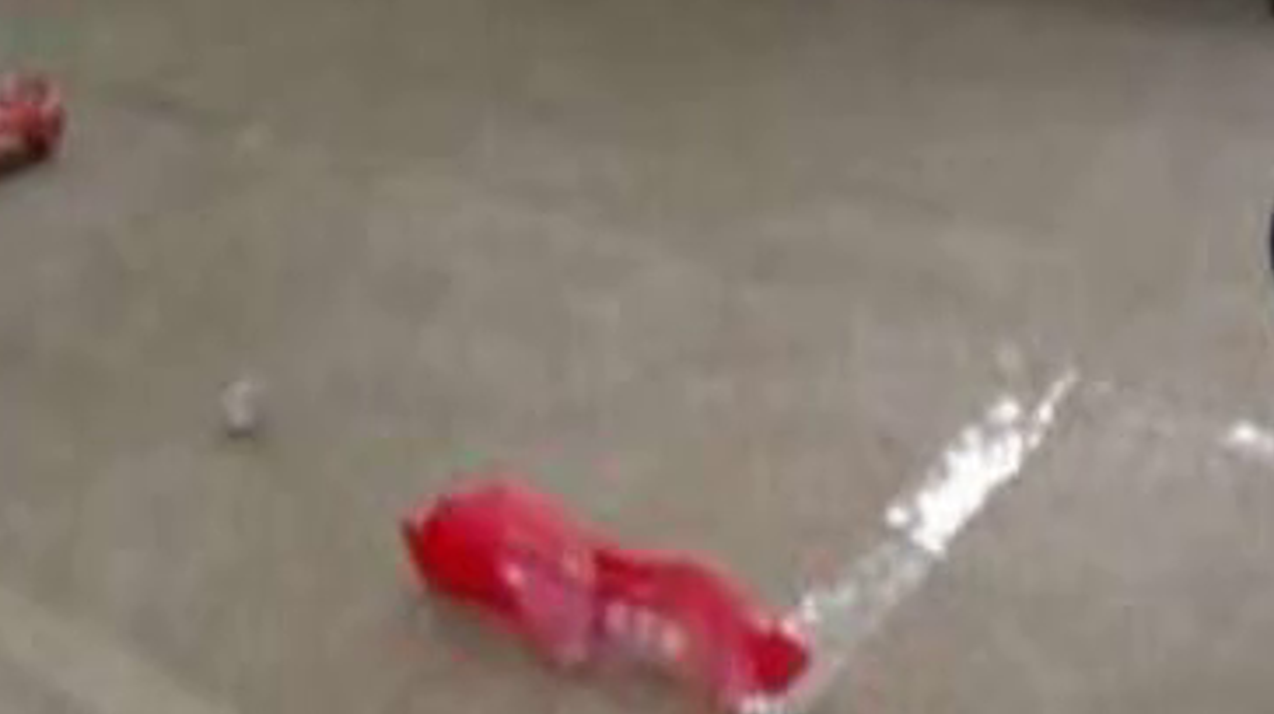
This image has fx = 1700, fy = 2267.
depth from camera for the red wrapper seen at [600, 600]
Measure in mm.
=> about 876 mm
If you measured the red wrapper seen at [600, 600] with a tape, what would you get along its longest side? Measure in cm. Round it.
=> about 22 cm
